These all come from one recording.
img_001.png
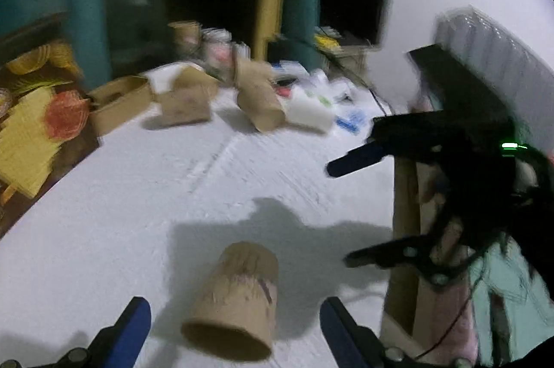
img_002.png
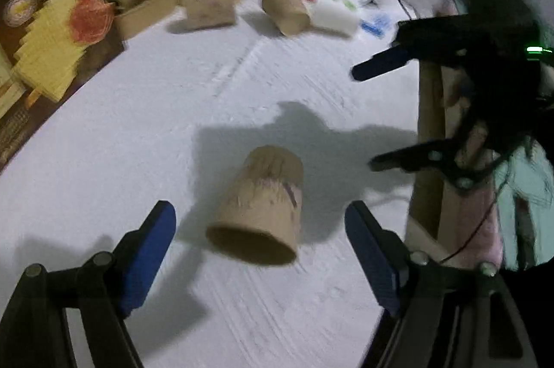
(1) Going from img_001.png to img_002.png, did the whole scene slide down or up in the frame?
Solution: up
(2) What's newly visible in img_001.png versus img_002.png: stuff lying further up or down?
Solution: up
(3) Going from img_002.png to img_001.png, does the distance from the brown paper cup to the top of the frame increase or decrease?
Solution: increase
